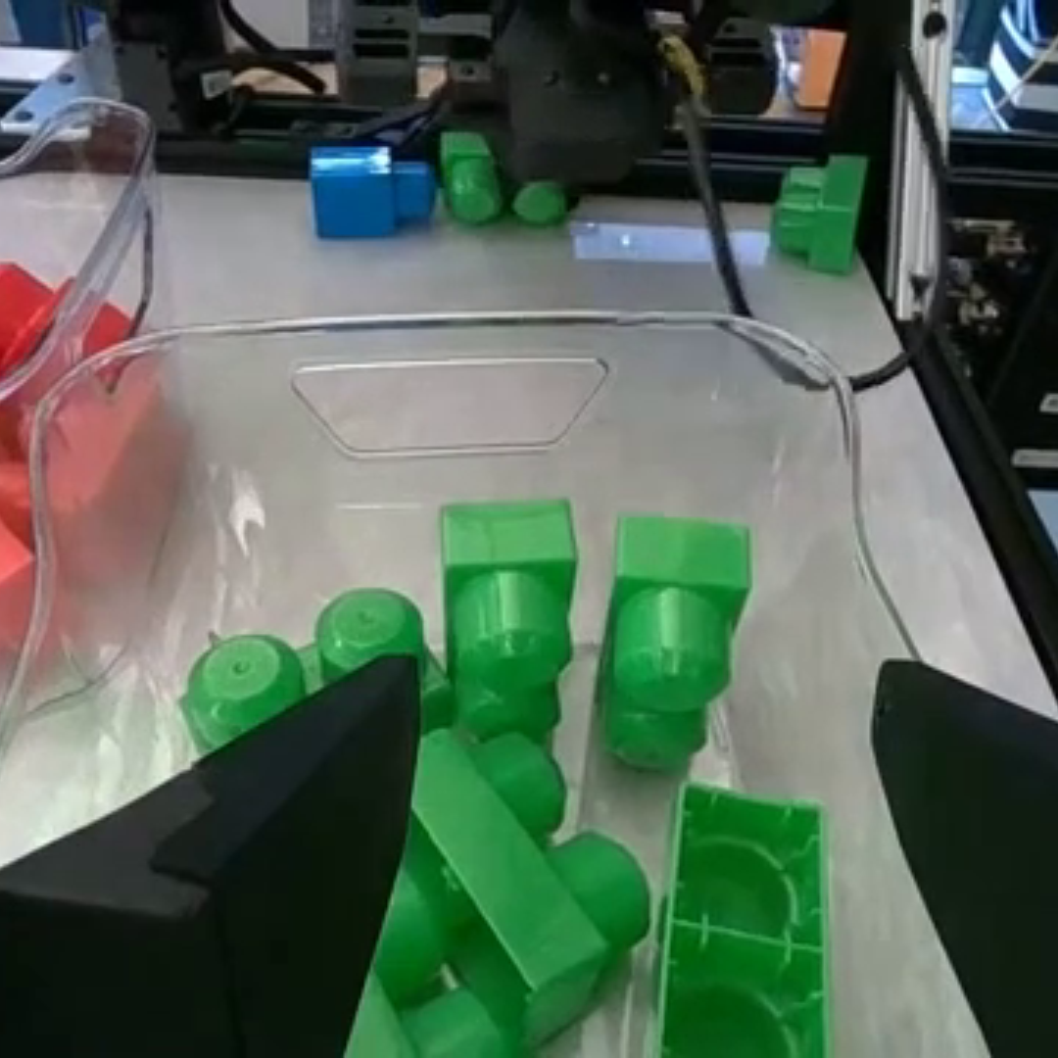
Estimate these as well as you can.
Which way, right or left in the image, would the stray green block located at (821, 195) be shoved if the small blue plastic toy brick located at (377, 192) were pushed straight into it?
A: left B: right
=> B
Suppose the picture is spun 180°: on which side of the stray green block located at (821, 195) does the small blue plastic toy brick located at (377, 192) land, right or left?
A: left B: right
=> B
